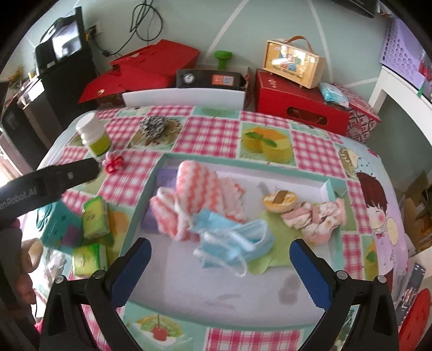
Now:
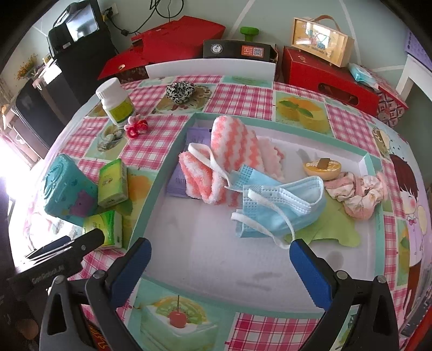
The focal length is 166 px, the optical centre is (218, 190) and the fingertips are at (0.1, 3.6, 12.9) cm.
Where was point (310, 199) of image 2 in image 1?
[255, 238]
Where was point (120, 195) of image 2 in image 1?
[103, 230]
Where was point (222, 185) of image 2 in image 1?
[185, 226]
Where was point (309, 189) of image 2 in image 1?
[254, 230]
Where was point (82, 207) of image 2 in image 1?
[71, 238]
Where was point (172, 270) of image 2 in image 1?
[151, 294]
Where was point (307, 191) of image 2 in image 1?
[252, 232]
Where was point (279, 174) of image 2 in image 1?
[238, 210]
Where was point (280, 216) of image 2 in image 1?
[233, 251]
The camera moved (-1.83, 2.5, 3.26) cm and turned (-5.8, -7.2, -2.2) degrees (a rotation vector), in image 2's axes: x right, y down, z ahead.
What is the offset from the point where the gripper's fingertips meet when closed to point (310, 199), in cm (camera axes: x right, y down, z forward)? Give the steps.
Match in image 1: (255, 238)
Lens distortion: too large to triangulate
Estimated depth ≈ 11.6 cm
Right of the camera ≈ 7.2 cm
Down from the camera ≈ 0.7 cm
Offset = (right, down, depth) − fingertips = (7.2, 0.7, 11.6) − (0.1, 3.6, 12.9) = (7.1, -2.9, -1.3) cm
Between the fingers? no
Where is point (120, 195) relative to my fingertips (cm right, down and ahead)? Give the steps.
Match in image 1: (103, 230)
Lens distortion: too large to triangulate
Estimated depth ≈ 19.3 cm
Right of the camera ≈ -13.1 cm
Down from the camera ≈ 0.7 cm
Offset = (right, down, depth) − fingertips = (-13.1, 0.7, 19.3) − (0.1, 3.6, 12.9) = (-13.2, -2.9, 6.4) cm
Between the fingers? no
